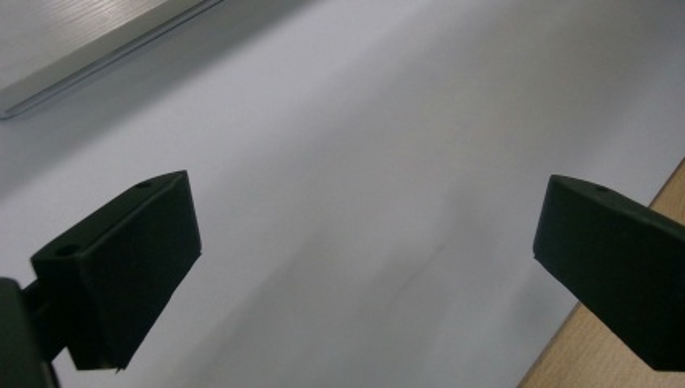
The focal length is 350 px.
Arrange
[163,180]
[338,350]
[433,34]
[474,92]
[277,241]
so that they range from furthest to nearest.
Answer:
[433,34] > [474,92] > [277,241] > [338,350] > [163,180]

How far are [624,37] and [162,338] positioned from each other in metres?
0.259

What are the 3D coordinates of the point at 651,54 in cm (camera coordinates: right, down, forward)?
(15.9, -7.2, 17.9)

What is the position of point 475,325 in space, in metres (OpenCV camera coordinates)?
(0.045, 0.045, 0.119)

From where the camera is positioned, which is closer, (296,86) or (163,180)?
(163,180)

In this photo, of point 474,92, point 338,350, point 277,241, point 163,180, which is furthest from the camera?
point 474,92

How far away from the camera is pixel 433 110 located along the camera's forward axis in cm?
16.7

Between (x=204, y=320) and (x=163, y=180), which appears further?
(x=204, y=320)

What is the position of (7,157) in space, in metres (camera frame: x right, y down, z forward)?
(-0.158, -0.017, 0.164)

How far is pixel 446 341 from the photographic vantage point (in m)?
0.117

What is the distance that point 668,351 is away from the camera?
6.2cm

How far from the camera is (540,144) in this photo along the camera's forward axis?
0.154 meters

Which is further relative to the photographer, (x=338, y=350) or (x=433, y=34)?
(x=433, y=34)

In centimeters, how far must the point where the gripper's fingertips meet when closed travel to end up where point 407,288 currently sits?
3.8

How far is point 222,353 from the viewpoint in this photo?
0.118 m

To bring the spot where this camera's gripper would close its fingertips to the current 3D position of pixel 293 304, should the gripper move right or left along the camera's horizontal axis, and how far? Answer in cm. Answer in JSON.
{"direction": "left", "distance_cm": 2.7}

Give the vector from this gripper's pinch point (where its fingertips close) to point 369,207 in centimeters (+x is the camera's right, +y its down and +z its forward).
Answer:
(0.1, 0.4, 3.1)

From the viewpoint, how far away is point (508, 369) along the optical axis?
0.112 meters

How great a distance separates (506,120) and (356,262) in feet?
0.320

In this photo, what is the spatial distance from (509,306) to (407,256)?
3.9 centimetres

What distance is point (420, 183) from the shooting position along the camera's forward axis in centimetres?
14.7

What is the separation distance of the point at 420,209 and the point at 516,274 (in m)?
0.042

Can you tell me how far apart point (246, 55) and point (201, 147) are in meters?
0.063

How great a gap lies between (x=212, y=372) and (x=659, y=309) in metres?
0.119

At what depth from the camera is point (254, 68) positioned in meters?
0.186

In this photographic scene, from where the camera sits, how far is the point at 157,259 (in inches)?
3.04

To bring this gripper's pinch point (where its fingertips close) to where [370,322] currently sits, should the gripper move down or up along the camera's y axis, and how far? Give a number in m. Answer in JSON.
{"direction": "down", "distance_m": 0.042}
